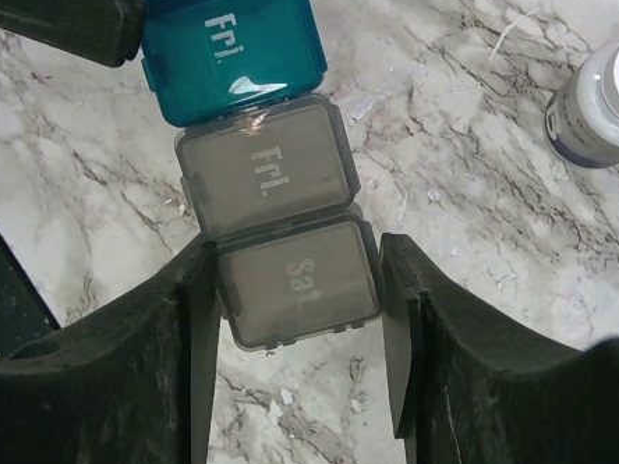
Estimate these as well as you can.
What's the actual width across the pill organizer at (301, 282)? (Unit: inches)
1.0 in
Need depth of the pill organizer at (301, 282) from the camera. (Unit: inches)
5.1 in
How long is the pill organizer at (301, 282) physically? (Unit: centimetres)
3.8 cm
